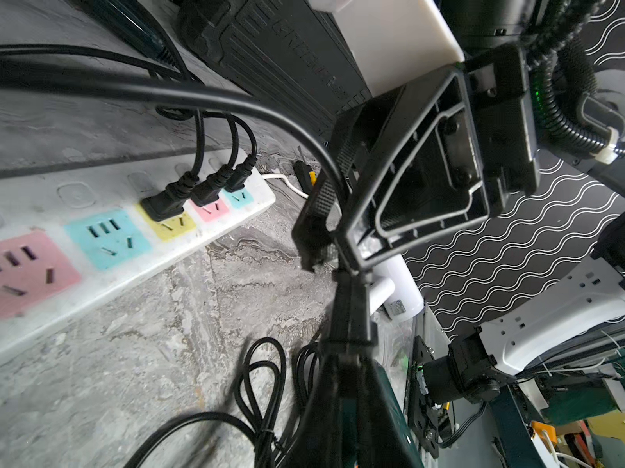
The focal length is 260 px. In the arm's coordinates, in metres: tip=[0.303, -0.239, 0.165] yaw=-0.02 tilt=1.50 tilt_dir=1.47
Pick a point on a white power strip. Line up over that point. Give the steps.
White power strip: at (73, 244)
Spot straight below the gripper: (350, 369)
Error right in the image ≈ -0.101 m
Error up in the image ≈ 0.065 m
Image right, in the arm's axes = (cos(yaw), sin(yaw)) = (cos(-0.02), sin(-0.02)) = (1.000, -0.020)
Image up, in the arm's axes = (-sin(yaw), cos(yaw)) = (0.020, 1.000)
Move = error right × image right + error up × image up = -0.101 × (1.000, -0.020) + 0.065 × (0.020, 1.000) = (-0.100, 0.067) m
Target = tip + move = (0.303, -0.239) + (-0.100, 0.067) = (0.203, -0.172) m
Length of the move = √((-0.100)² + 0.067²) = 0.120 m
Lined up already (within 0.02 m)? 0.120 ≥ 0.02, so no
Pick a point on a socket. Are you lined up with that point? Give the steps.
Socket: at (107, 234)
Spot straight below the gripper: (350, 369)
Error right in the image ≈ -0.095 m
Error up in the image ≈ 0.081 m
Image right, in the arm's axes = (cos(yaw), sin(yaw)) = (cos(-0.02), sin(-0.02)) = (1.000, -0.020)
Image up, in the arm's axes = (-sin(yaw), cos(yaw)) = (0.020, 1.000)
Move = error right × image right + error up × image up = -0.095 × (1.000, -0.020) + 0.081 × (0.020, 1.000) = (-0.093, 0.083) m
Target = tip + move = (0.303, -0.239) + (-0.093, 0.083) = (0.210, -0.156) m
Length of the move = √((-0.093)² + 0.083²) = 0.125 m
Lined up (within 0.02 m)? 0.125 ≥ 0.02, so no
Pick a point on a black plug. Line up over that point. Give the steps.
Black plug: at (164, 205)
Spot straight below the gripper: (350, 369)
Error right in the image ≈ -0.084 m
Error up in the image ≈ 0.115 m
Image right, in the arm's axes = (cos(yaw), sin(yaw)) = (cos(-0.02), sin(-0.02)) = (1.000, -0.020)
Image up, in the arm's axes = (-sin(yaw), cos(yaw)) = (0.020, 1.000)
Move = error right × image right + error up × image up = -0.084 × (1.000, -0.020) + 0.115 × (0.020, 1.000) = (-0.082, 0.117) m
Target = tip + move = (0.303, -0.239) + (-0.082, 0.117) = (0.221, -0.122) m
Length of the move = √((-0.082)² + 0.117²) = 0.143 m
Lined up already (within 0.02 m)? 0.143 ≥ 0.02, so no
